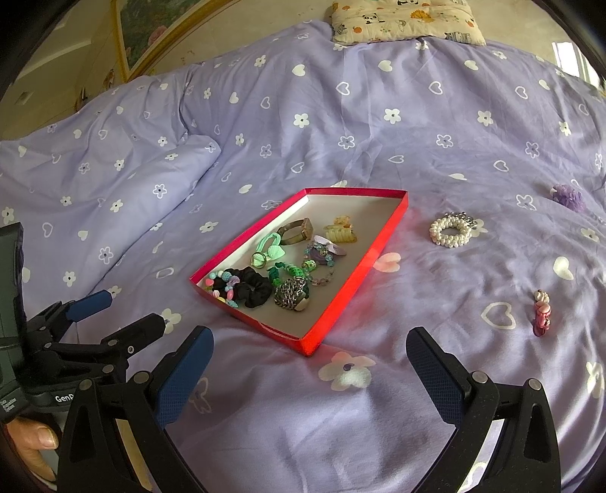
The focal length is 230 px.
The scrunchie at pixel (253, 290) and the spot at pixel (417, 397): distance, in meters?
Answer: approx. 0.202 metres
The spot at pixel (191, 207) and the spot at pixel (222, 96): distance, in meters?
Answer: approx. 0.401 metres
The bedspread at pixel (378, 125) and the shallow box at pixel (352, 283): distance, in meters?
Answer: approx. 0.462 metres
